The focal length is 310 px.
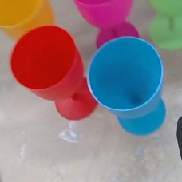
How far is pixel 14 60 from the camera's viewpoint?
0.377 meters

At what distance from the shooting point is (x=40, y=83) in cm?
40.4

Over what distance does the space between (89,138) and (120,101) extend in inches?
3.97

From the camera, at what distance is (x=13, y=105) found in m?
0.544

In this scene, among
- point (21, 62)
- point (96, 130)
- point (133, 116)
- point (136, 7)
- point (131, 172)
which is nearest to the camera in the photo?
point (133, 116)

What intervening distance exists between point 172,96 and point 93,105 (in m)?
0.125

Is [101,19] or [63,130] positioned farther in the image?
[63,130]

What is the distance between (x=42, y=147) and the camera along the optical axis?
1.664ft

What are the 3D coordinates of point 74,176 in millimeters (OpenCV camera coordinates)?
(-25, 130, 481)

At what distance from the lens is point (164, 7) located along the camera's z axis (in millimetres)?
394

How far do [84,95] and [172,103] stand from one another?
0.457 ft

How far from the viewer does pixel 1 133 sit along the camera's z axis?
53.1cm

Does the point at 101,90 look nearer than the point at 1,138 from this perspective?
Yes

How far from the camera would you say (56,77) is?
0.428 meters

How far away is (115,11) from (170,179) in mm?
246

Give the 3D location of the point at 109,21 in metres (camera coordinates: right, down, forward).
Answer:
(0.024, -0.091, 0.413)

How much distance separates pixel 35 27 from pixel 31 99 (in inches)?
6.59

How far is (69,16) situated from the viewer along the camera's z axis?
0.576 meters

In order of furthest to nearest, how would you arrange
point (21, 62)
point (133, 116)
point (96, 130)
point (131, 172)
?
point (96, 130), point (131, 172), point (21, 62), point (133, 116)

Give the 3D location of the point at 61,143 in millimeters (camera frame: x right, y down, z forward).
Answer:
(-48, 84, 502)

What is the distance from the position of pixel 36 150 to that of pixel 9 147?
4.9 centimetres

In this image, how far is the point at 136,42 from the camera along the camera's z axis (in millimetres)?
356

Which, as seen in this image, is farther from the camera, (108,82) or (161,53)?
(161,53)
